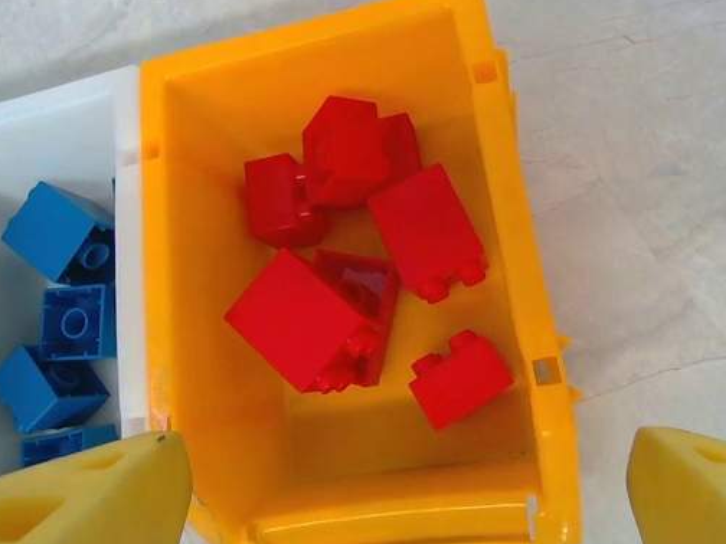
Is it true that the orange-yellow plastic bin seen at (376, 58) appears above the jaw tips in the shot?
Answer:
Yes
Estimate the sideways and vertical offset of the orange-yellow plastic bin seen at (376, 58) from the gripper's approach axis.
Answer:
Left 0.009 meters; up 0.045 meters
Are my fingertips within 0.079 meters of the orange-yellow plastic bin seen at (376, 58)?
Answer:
No
